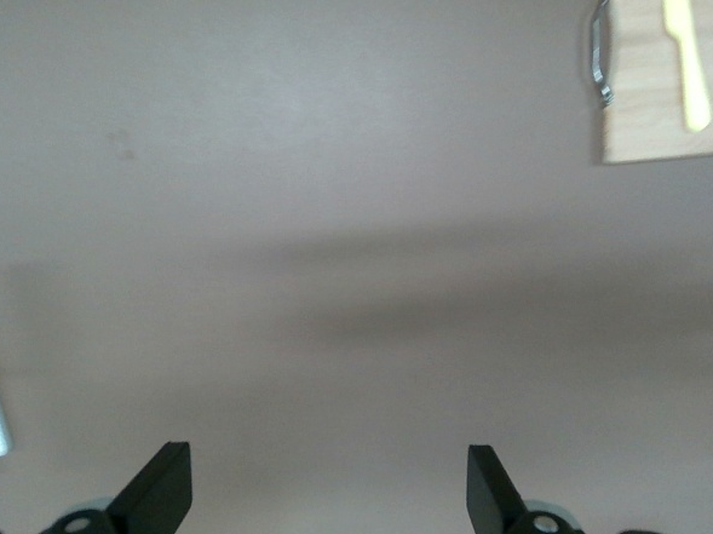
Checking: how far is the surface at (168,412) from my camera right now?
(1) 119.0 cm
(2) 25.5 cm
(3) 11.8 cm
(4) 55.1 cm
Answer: 4
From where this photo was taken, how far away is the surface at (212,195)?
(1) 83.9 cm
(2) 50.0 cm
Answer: 2
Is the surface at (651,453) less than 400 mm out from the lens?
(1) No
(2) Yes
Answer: 1
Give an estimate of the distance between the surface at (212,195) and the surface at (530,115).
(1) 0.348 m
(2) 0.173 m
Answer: 1
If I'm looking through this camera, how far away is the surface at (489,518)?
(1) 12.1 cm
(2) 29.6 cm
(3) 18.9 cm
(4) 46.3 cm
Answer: 1
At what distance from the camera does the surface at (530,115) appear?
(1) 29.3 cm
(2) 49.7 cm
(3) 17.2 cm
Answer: 2
